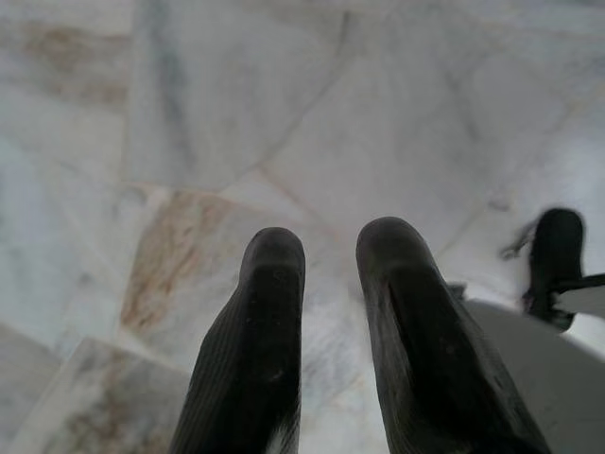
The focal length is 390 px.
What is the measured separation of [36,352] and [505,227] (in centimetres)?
83.0

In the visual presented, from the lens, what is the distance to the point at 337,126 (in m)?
0.602

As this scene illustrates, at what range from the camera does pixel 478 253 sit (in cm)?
60.2

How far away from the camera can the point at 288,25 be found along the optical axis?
0.594m

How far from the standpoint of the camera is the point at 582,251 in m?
0.563

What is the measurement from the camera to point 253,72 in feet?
1.983

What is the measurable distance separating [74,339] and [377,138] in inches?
24.64

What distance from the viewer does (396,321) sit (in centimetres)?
6.6

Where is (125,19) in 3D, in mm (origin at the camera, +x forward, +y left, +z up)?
(617, 296, 337)

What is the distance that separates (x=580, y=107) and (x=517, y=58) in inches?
4.75

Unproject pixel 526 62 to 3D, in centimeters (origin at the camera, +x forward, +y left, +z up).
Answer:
(57.2, -32.9, 24.6)

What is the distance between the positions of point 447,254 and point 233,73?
0.445 m

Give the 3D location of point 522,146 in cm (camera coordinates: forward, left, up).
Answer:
(58.3, -32.9, 12.3)

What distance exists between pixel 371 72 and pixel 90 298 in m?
0.605

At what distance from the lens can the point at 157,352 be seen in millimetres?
660

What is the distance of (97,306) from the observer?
0.663 metres

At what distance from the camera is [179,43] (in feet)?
2.004

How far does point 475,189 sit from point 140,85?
56.2 centimetres
